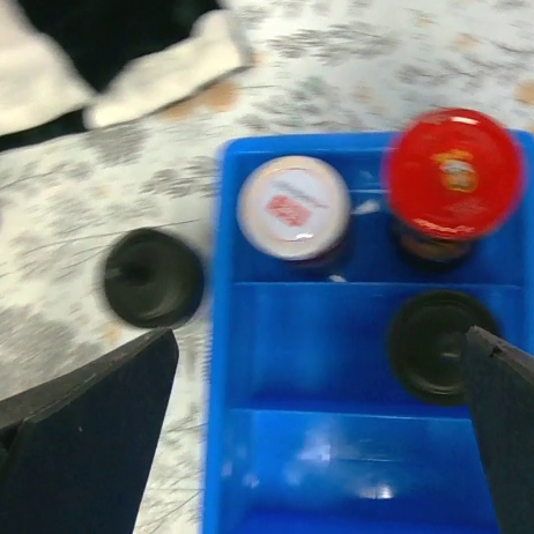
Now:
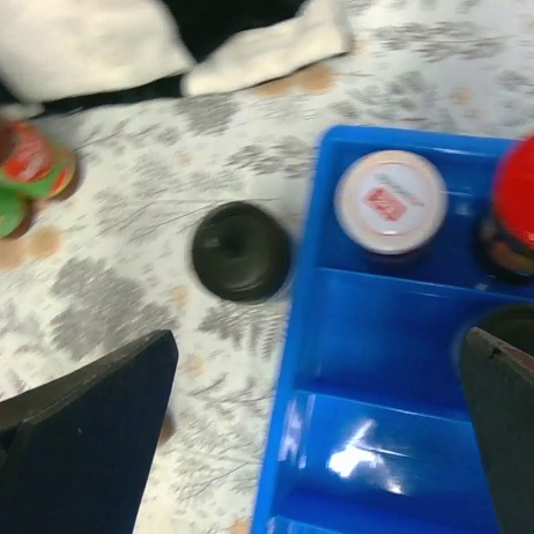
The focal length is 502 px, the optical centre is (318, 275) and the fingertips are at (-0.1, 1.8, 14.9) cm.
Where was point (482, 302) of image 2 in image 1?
[402, 294]
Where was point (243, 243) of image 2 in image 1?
[151, 270]
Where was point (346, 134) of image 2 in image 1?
[246, 146]
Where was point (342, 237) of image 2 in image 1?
[252, 249]
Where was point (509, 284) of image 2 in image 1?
[428, 273]
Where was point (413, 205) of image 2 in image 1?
[316, 207]
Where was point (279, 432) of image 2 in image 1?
[218, 454]
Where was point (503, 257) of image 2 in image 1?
[415, 247]
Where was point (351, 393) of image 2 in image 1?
[295, 404]
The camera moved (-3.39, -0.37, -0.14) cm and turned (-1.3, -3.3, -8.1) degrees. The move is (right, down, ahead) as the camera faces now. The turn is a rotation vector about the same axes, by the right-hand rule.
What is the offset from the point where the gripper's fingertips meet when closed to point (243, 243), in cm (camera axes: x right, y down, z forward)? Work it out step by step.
Match in image 1: (151, 270)
Lens distortion: small
With the camera's turn undone = (151, 270) rotated by (1.3, 3.3, 8.1) degrees = (185, 238)
Parallax in x = 185 − 243 = -58 px
Pixels from centre = 185 − 318 = -133 px
Depth = (focal length × move right − pixels from centre × move ahead) ÷ parallax = (502 × (-3.39) − (-133) × (-0.14)) ÷ (-58) = (-1701.78 − 18.62) ÷ (-58) = -1720.4 ÷ (-58) = 29.7 cm
Right of the camera = (x − centre x) × depth ÷ focal length = (243 − 318) × 29.7 ÷ 502 = -4.4 cm
Down from the camera = (y − centre y) × depth ÷ focal length = (243 − 275) × 29.7 ÷ 502 = -1.9 cm
Offset = (right, down, depth) − fingertips = (-4.4, -1.9, 29.7) − (-0.1, 1.8, 14.9) = (-4.3, -3.7, 14.8) cm
Is that point where the fingertips would close? no
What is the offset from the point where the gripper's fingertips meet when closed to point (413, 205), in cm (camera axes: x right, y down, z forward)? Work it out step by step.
Match in image 1: (316, 207)
Lens distortion: small
With the camera's turn undone = (316, 207) rotated by (1.3, 3.3, 8.1) degrees = (355, 198)
Parallax in x = 355 − 413 = -58 px
Pixels from centre = 355 − 318 = 37 px
Depth = (focal length × move right − pixels from centre × move ahead) ÷ parallax = (502 × (-3.39) − 37 × (-0.14)) ÷ (-58) = (-1701.78 − (-5.18)) ÷ (-58) = -1696.6 ÷ (-58) = 29.3 cm
Right of the camera = (x − centre x) × depth ÷ focal length = (413 − 318) × 29.3 ÷ 502 = 5.5 cm
Down from the camera = (y − centre y) × depth ÷ focal length = (205 − 275) × 29.3 ÷ 502 = -4.1 cm
Offset = (right, down, depth) − fingertips = (5.5, -4.1, 29.3) − (-0.1, 1.8, 14.9) = (5.6, -5.9, 14.4) cm
Is that point where the fingertips would close? no
